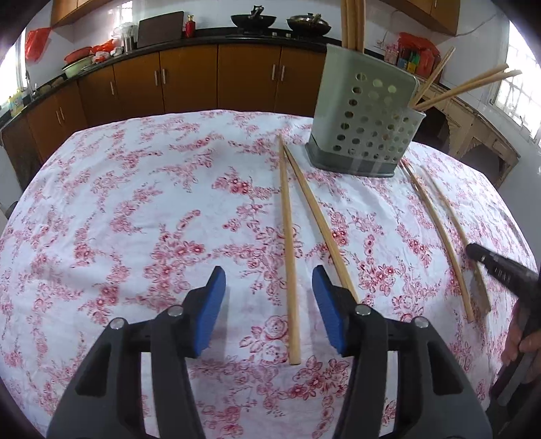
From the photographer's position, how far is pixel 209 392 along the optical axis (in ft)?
0.290

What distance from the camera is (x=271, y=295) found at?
0.446 ft

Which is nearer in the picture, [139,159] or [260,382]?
[260,382]

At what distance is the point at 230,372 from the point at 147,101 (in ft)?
5.136

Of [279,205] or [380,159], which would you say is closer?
[279,205]

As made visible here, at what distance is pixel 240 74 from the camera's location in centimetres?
104.4

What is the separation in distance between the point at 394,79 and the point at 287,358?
9.90 inches

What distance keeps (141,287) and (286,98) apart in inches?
54.68

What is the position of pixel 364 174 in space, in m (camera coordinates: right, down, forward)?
(0.119, -0.058, 0.240)

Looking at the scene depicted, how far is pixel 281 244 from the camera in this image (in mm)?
164

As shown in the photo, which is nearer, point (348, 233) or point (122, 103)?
point (348, 233)

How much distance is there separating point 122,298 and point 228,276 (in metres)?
0.085

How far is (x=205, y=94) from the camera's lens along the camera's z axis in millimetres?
1127

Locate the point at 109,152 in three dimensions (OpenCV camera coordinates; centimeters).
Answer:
(-23.6, -9.9, 22.5)

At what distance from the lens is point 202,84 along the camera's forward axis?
1066 millimetres

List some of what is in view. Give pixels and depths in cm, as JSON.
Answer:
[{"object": "floral-clothed bench", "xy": [135, 202], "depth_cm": 17.3}, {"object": "perforated grey utensil holder", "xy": [367, 114], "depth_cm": 17.8}]

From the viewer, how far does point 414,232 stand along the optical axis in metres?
0.189

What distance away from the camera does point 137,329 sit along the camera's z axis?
0.065m
